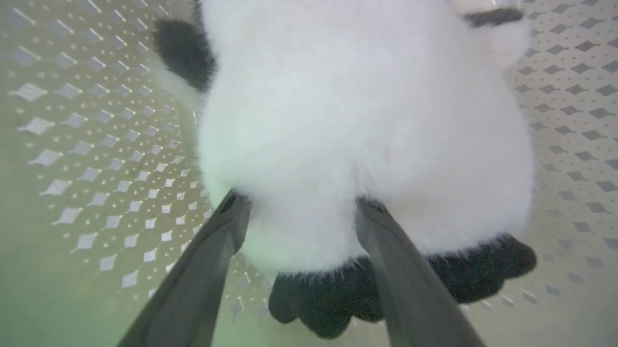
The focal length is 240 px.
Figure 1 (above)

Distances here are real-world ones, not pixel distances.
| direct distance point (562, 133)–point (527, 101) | 1.3 inches |
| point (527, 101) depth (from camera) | 6.7 inches |
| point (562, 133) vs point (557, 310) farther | point (562, 133) |
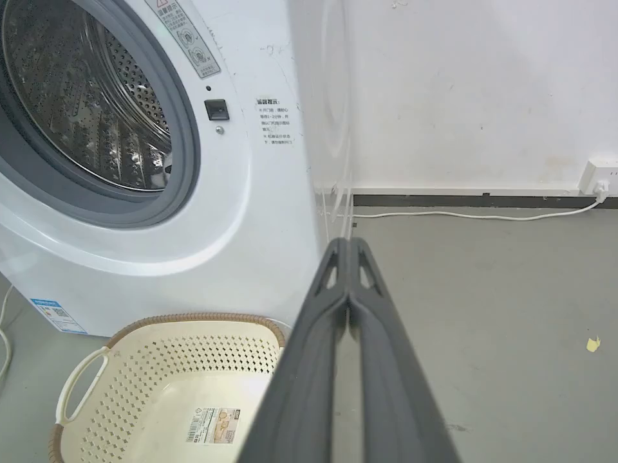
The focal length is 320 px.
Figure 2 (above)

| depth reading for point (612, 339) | 21.6 inches |
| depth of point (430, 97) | 29.4 inches |
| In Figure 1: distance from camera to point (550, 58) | 6.1 inches |
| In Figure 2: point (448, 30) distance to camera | 25.9 inches |
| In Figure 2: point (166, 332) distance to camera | 22.0 inches |
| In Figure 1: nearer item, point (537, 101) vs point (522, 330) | point (522, 330) |
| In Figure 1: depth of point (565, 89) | 5.9 inches |
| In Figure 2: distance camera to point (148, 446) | 20.9 inches |
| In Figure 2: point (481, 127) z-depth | 30.1 inches |
